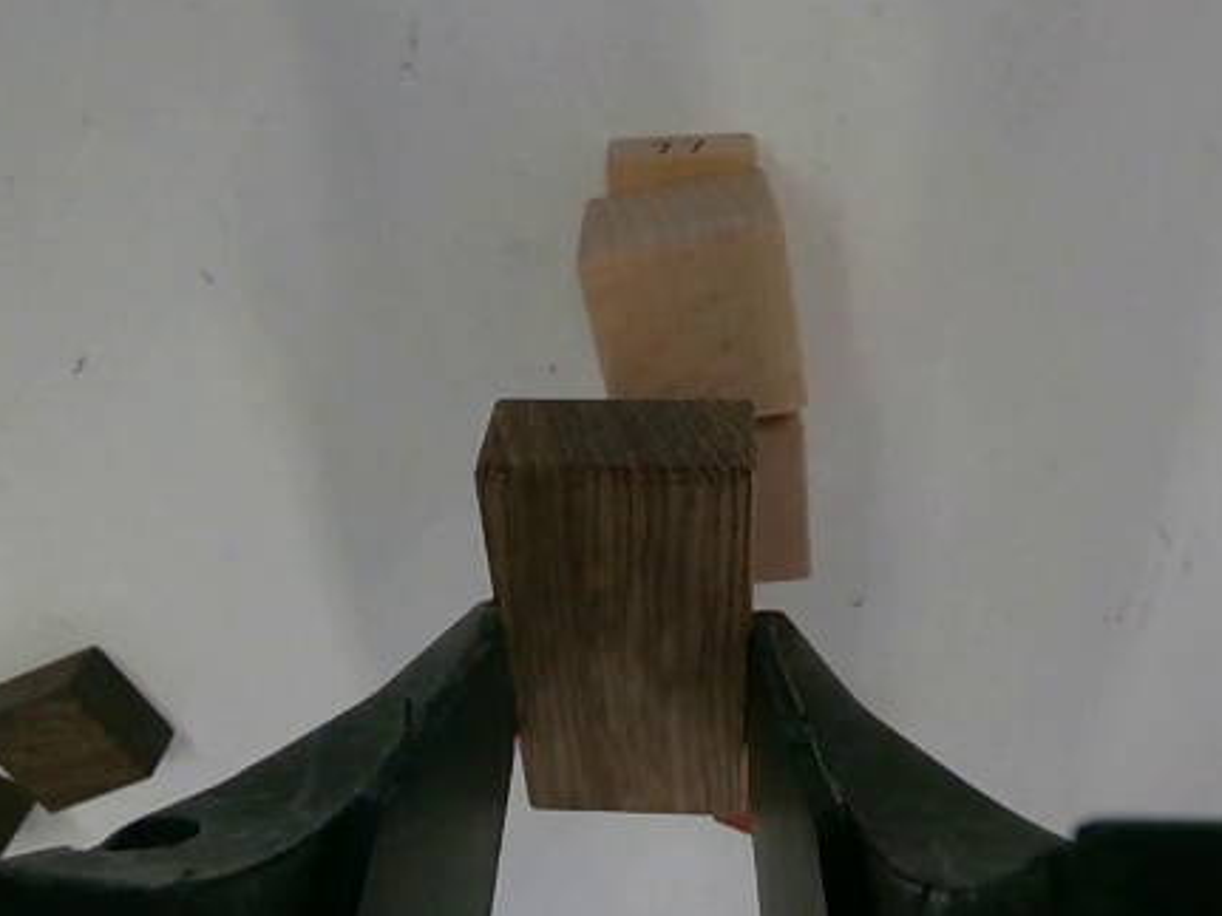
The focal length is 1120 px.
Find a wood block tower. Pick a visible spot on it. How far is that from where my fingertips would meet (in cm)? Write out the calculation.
Where the fingertips would meet: at (632, 626), depth ~ 14.9 cm
Wood block tower: at (693, 304), depth ~ 15.8 cm
Ahead = object depth - fingertip depth = 15.8 - 14.9 = 0.9 cm
Right of the fingertips ~ 0.8 cm
Down from the fingertips ~ -4.4 cm
Total distance = sqrt(ahead**2 + right**2 + down**2) = sqrt(0.9**2 + 0.8**2 + (-4.4)**2) = 4.6 cm
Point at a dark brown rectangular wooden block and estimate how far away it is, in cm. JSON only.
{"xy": [616, 557], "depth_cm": 12.5}
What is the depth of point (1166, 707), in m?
0.259
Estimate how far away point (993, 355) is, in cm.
21.1
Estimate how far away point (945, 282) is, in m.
0.203
